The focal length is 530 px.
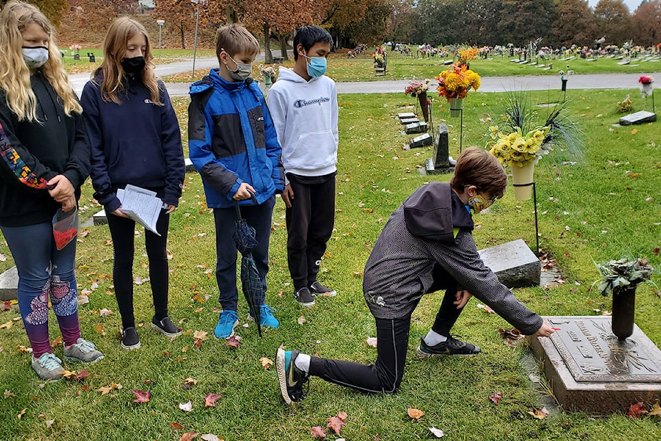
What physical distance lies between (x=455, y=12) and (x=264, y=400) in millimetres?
58360

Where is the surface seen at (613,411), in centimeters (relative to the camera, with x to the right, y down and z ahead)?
(161, 109, 304)

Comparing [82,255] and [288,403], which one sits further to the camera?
[82,255]

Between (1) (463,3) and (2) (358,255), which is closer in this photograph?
(2) (358,255)

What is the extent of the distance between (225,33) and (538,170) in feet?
20.7

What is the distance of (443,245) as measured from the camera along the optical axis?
2.99m

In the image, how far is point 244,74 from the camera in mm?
3619

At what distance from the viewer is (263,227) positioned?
401 cm

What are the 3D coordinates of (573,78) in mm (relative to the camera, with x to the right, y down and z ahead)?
(9503, -5524, 20797)

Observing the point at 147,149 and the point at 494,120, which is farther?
the point at 494,120

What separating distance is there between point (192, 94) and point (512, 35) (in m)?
52.9

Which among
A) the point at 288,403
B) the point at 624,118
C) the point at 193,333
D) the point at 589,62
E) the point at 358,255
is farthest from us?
the point at 589,62

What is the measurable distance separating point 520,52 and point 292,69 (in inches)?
1498

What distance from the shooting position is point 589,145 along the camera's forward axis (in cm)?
954

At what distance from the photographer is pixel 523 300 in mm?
4559

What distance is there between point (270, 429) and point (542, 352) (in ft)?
5.91

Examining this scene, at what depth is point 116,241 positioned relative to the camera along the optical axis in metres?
3.66

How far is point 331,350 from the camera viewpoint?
3.93 metres

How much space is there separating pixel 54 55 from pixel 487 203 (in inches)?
109

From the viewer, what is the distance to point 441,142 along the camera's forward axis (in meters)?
8.88

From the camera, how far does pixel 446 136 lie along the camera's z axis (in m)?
8.79

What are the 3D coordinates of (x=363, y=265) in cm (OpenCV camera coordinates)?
(34, 47, 550)

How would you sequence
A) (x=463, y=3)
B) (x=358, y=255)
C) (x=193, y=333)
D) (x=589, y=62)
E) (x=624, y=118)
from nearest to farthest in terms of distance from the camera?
(x=193, y=333), (x=358, y=255), (x=624, y=118), (x=589, y=62), (x=463, y=3)
